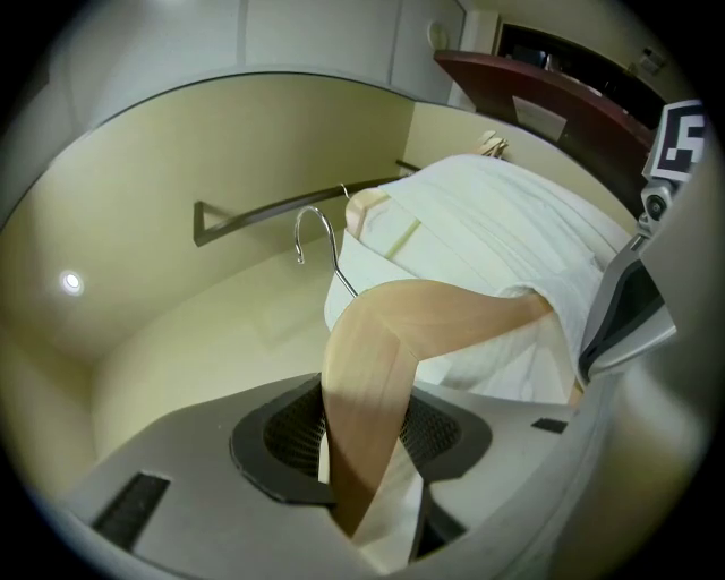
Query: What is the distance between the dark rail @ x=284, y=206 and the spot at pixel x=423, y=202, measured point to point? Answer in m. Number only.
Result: 0.266
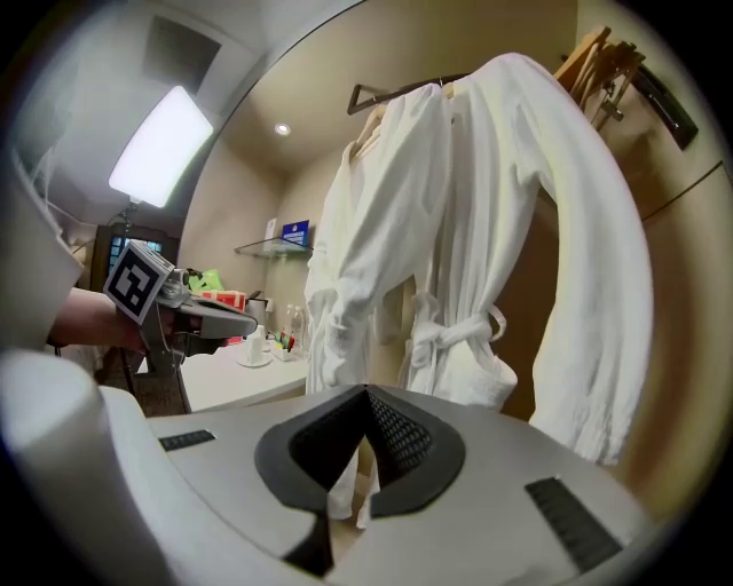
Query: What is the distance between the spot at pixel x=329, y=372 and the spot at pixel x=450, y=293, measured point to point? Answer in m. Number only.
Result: 0.232
